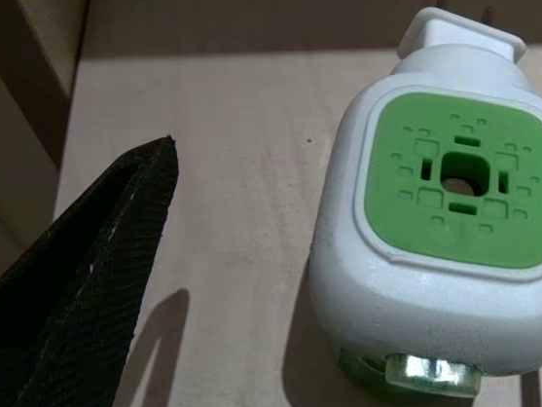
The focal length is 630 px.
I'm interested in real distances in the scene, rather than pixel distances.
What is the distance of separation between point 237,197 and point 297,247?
2.7 cm

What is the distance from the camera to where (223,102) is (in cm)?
22.8

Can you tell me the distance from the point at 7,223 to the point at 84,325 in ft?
2.390

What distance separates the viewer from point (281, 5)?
0.253 meters

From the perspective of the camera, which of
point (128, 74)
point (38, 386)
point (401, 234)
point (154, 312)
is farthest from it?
point (128, 74)

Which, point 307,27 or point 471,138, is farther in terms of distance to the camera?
point 307,27

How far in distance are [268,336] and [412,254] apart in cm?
8.7

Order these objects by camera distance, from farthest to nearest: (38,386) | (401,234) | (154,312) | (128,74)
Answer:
(128,74) > (154,312) > (401,234) > (38,386)

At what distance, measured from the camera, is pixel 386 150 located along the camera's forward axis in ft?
0.375

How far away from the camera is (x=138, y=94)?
23.1 cm

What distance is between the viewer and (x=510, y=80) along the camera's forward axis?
12.6 cm

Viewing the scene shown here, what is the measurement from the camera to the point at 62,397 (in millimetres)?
82

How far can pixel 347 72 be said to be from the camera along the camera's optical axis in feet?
0.766

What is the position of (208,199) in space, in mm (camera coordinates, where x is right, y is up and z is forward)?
(-19, 1, 208)

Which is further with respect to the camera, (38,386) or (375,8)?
(375,8)

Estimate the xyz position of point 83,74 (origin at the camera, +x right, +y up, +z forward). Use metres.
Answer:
(-0.066, 0.046, 0.236)

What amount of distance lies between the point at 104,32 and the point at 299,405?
0.512ft

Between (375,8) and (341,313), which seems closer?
(341,313)

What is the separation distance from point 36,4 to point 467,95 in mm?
148

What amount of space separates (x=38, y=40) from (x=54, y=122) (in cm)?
3.9

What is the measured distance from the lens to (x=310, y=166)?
21.2cm

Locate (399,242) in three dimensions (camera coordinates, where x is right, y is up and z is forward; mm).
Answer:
(22, -7, 106)

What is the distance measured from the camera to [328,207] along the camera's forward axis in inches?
4.56
